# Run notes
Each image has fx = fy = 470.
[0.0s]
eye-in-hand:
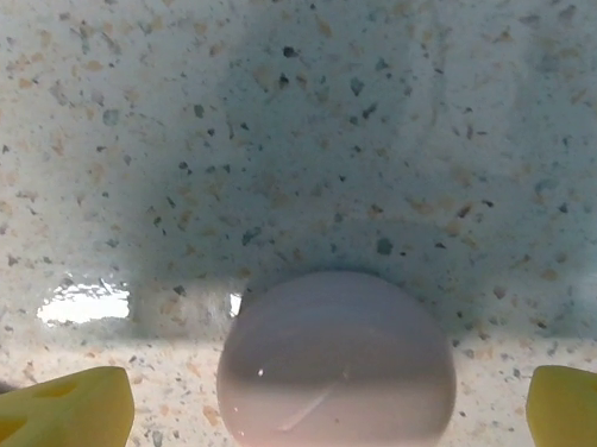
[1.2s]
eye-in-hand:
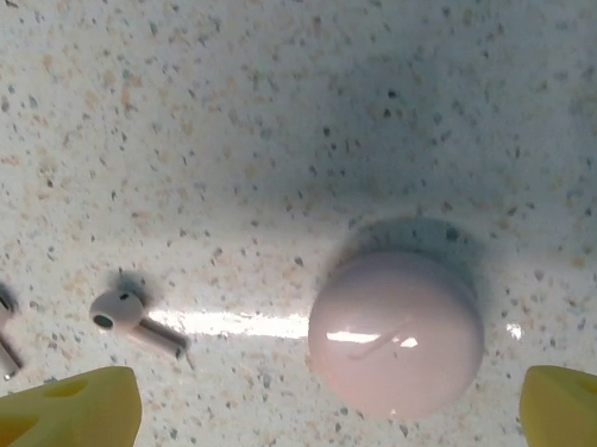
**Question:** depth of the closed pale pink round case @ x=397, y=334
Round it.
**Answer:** 13 cm.

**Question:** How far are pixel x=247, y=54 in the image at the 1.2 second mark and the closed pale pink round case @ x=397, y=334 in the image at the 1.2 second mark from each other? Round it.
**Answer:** 9 cm.

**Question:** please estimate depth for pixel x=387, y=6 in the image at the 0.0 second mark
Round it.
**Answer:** 8 cm.

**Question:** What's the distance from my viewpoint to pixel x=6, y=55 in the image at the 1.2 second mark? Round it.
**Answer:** 14 cm.

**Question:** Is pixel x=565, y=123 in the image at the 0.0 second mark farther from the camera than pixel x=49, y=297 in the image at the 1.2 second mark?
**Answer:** No.

